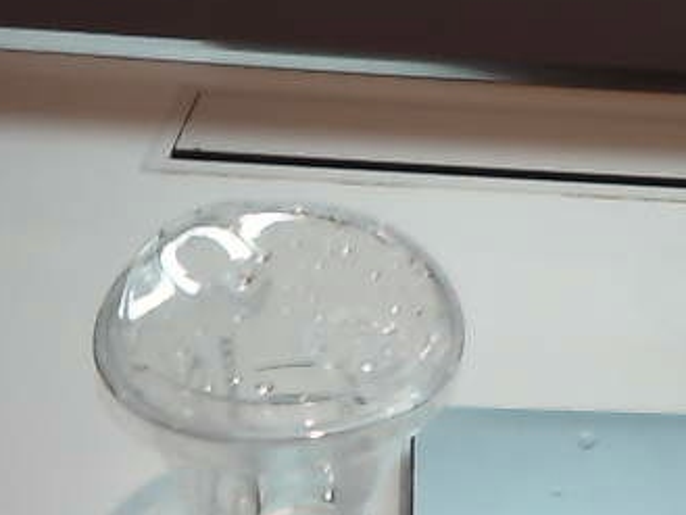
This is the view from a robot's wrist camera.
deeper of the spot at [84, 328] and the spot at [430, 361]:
the spot at [84, 328]
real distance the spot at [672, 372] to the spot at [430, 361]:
25 cm
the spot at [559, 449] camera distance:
37 cm
